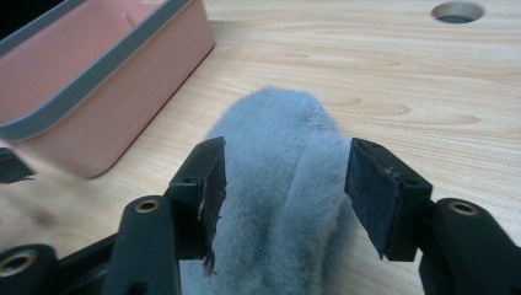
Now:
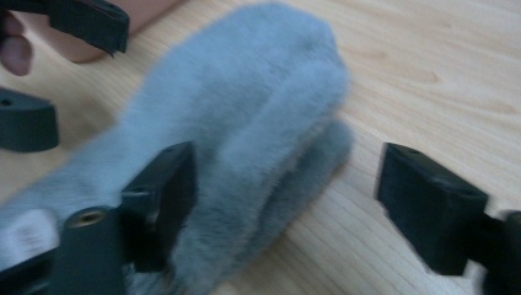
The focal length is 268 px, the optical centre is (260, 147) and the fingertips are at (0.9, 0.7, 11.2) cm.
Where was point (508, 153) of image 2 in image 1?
[488, 155]
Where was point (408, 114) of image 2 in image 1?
[398, 145]
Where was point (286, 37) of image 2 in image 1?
[286, 117]
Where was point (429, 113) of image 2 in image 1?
[414, 139]
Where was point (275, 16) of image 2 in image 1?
[272, 102]
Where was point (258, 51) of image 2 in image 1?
[269, 135]
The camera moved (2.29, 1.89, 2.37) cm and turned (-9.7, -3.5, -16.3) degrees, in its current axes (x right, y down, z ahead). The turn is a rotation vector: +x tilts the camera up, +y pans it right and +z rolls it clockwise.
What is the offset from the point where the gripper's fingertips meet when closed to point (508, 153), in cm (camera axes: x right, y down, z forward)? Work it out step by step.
Same point in image 1: (488, 155)
Lens distortion: small, but the parallax is too slight for a reliable depth
Depth by eye ≈ 16.1 cm
Right of the camera ≈ 15.1 cm
Down from the camera ≈ 0.4 cm
Offset = (right, down, depth) - fingertips = (15.1, 0.4, 16.1) - (0.9, 0.7, 11.2) = (14.2, -0.3, 4.9) cm
Between the fingers? no
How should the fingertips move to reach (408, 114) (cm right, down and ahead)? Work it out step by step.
Same point in image 1: (398, 145)
Lens distortion: small
With the camera's turn undone = (398, 145) rotated by (9.7, 3.5, 16.3) degrees = (421, 142)
Parallax in y = 142 - 114 = 28 px
Pixels from centre = 142 - 147 = -5 px
Depth = (focal length * move down - pixels from centre * move ahead) / parallax = (268 * 1.89 - (-5) * 2.37) / 28 = (506.52 - (-11.85)) / 28 = 518.37 / 28 = 18.5 cm
Right of the camera = (x - centre x) * depth / focal length = (408 - 260) * 18.5 / 268 = 10.2 cm
Down from the camera = (y - centre y) * depth / focal length = (114 - 147) * 18.5 / 268 = -2.3 cm
Offset = (right, down, depth) - fingertips = (10.2, -2.3, 18.5) - (0.9, 0.7, 11.2) = (9.3, -3.0, 7.3) cm
Between the fingers? no
